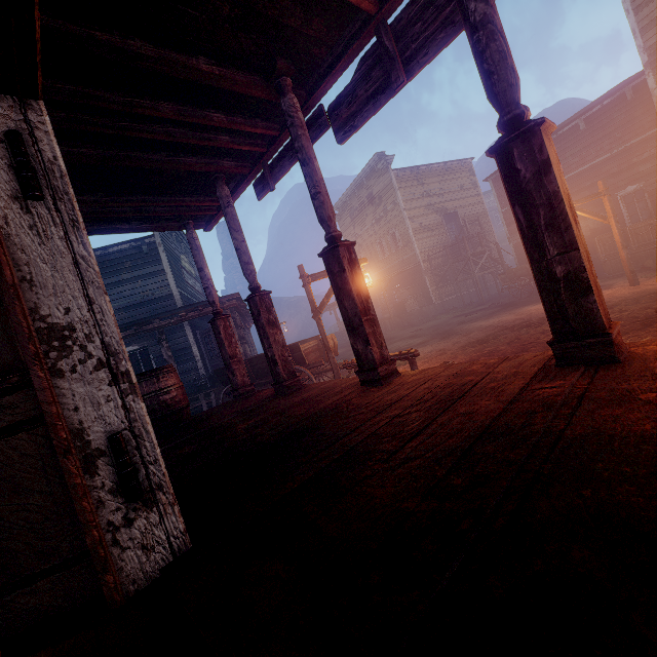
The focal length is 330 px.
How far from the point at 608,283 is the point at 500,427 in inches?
570

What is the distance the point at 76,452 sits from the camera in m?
1.34

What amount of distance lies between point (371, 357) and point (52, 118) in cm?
409

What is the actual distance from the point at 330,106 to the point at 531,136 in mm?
2852

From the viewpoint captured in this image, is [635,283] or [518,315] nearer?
[635,283]

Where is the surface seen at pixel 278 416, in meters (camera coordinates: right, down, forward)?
(-0.56, 0.99, 3.69)

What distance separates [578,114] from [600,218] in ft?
28.1

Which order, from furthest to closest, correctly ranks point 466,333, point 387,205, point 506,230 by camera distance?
point 387,205 → point 506,230 → point 466,333

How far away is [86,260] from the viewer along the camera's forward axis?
150cm

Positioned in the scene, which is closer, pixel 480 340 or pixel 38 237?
pixel 38 237

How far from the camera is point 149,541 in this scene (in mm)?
1432

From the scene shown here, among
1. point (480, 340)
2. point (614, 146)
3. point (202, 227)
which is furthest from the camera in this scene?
point (614, 146)

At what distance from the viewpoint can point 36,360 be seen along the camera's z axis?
131cm

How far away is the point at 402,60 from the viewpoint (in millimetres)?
3377

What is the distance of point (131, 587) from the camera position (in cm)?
136

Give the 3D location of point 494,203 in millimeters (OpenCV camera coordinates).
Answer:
(27521, -20705, 54531)

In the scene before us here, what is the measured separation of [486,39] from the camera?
7.36 feet

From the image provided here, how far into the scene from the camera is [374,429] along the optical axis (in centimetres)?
229

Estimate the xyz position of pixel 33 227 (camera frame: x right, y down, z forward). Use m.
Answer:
(-1.26, -0.43, 1.40)

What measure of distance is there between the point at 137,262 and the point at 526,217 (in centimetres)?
1352

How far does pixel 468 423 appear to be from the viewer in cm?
191

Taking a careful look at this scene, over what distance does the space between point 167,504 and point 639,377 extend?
2.51 meters

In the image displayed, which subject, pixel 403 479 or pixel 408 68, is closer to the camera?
pixel 403 479
